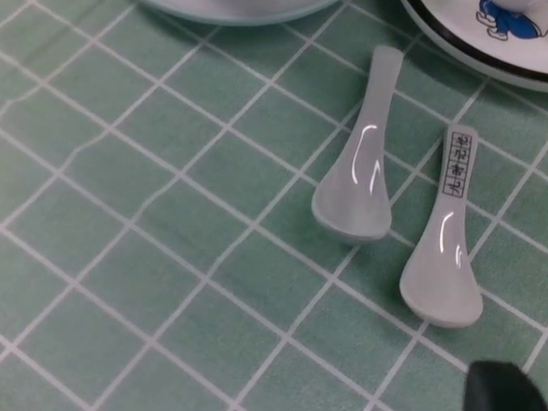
| estimated 3D distance, the spot at (27, 155) to the spot at (25, 164) | 0.6 cm |
| true distance the spot at (69, 95) to the spot at (231, 306) | 15.3 cm |
| further back: the spot at (69, 95) or the spot at (340, 336) | the spot at (69, 95) |
